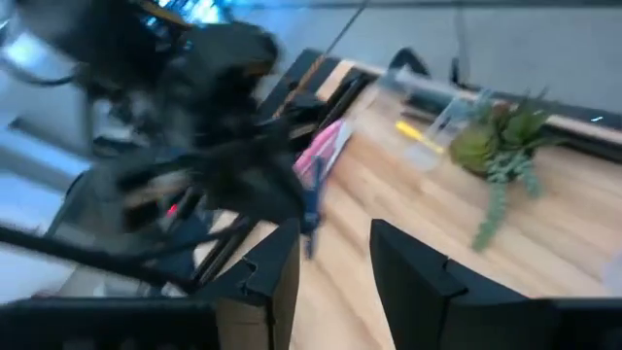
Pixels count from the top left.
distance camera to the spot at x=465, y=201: 49 centimeters.
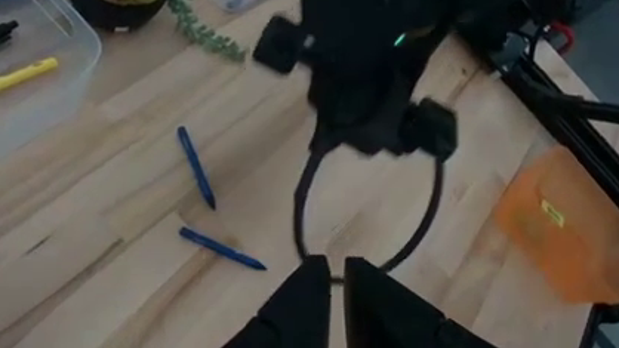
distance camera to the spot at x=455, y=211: 61 centimeters.
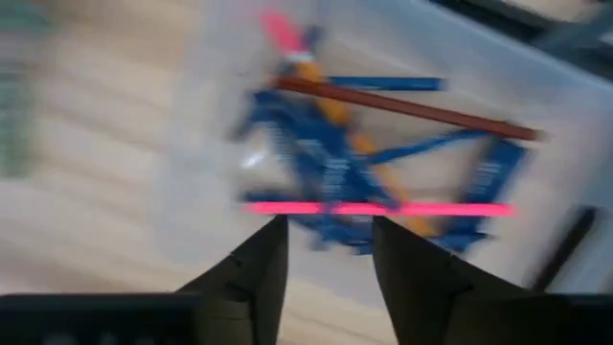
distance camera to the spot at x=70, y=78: 21 centimeters.
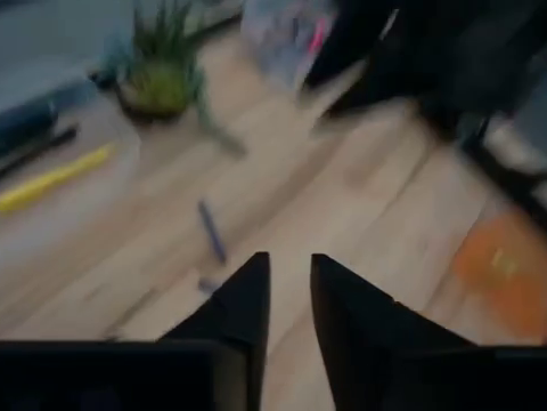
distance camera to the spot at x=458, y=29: 22 centimeters.
